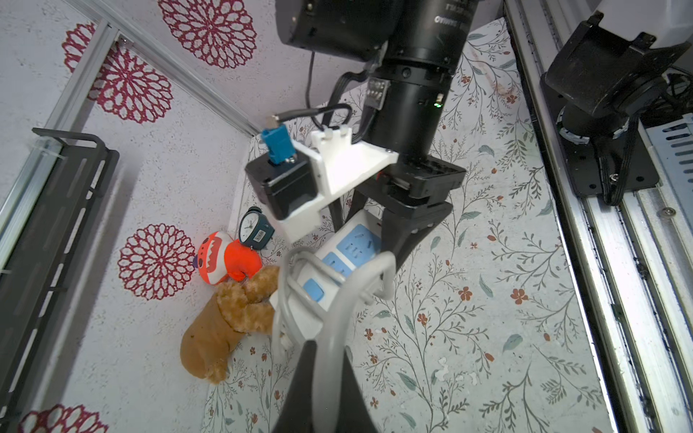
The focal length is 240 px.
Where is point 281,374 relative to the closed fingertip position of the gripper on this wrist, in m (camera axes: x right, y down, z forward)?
(-0.100, 0.259, 0.406)

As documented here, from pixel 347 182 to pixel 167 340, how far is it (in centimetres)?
64.0

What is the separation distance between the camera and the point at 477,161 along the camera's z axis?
1.363 feet

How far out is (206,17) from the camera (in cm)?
56.7

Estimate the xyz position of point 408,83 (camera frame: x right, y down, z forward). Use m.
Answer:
(0.051, -0.079, 0.158)

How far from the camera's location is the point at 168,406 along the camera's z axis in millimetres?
547

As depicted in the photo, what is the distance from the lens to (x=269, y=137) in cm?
12.9

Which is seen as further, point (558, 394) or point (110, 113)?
point (110, 113)

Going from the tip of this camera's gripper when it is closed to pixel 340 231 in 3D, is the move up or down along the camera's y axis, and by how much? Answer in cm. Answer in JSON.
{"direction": "up", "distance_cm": 3.5}

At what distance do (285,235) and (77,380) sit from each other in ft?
1.919

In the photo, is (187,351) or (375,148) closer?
(375,148)

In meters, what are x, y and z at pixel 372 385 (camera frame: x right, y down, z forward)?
(0.070, 0.263, 0.396)

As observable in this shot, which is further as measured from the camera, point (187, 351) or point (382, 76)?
point (187, 351)

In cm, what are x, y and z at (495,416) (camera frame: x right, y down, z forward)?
(21.0, 24.0, 30.7)

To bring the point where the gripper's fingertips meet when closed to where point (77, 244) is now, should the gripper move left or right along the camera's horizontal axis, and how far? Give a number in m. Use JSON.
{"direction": "left", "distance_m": 0.416}

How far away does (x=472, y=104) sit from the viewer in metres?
0.451

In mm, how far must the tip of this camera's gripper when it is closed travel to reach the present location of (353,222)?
139

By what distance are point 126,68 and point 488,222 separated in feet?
2.700

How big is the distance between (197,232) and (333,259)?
1.907ft

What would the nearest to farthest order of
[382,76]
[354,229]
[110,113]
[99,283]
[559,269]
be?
[382,76] → [354,229] → [559,269] → [99,283] → [110,113]

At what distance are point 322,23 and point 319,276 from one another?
0.516 ft

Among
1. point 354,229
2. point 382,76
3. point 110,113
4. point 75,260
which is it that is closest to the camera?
point 382,76

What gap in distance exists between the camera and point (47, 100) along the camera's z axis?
0.451 meters

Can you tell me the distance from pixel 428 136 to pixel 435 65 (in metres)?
0.042

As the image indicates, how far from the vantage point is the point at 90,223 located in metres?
0.416

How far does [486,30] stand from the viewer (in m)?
0.481

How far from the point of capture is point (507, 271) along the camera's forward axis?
34.7 centimetres
